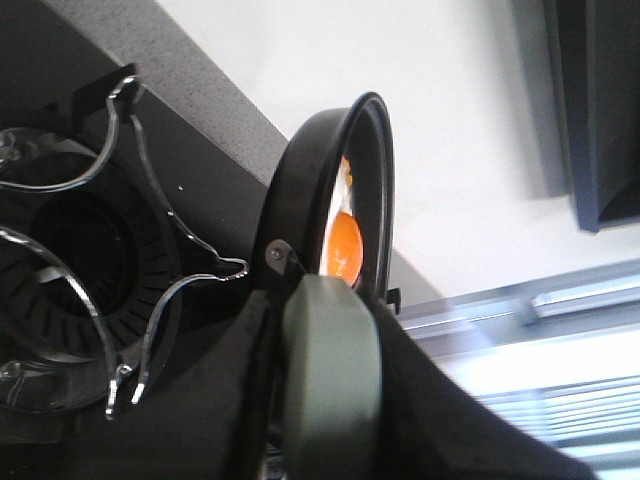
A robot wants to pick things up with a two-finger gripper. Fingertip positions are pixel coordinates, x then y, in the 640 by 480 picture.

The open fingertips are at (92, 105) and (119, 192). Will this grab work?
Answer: No

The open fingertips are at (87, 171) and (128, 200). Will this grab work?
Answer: No

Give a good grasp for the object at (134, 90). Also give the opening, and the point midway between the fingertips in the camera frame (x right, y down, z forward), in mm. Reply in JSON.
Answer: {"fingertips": [[66, 123], [112, 161]], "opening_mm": 31, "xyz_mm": [-127, -41, 273]}

